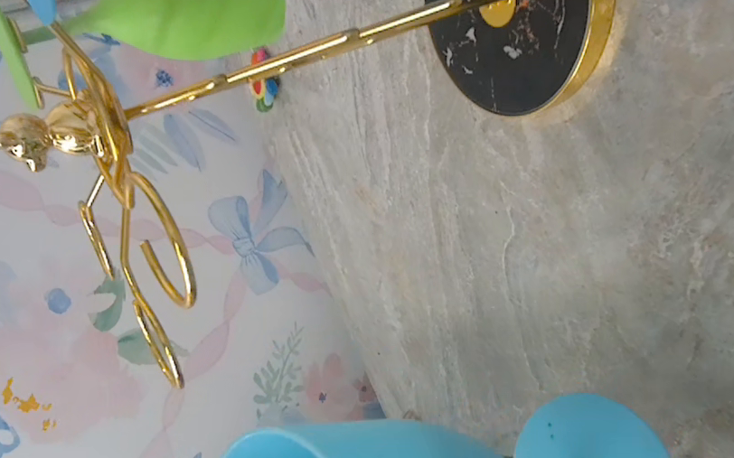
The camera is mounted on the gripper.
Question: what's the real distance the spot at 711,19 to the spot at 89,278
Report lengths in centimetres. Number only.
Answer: 72.8

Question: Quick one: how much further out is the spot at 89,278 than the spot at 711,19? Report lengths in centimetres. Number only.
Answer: 45.2

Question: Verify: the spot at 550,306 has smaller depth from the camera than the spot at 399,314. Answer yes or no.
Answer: Yes.

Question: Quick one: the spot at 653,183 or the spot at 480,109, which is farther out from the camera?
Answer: spot at 480,109

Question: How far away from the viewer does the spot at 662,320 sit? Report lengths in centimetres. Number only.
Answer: 41.9

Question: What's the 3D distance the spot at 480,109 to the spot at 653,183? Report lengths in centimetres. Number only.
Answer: 15.5

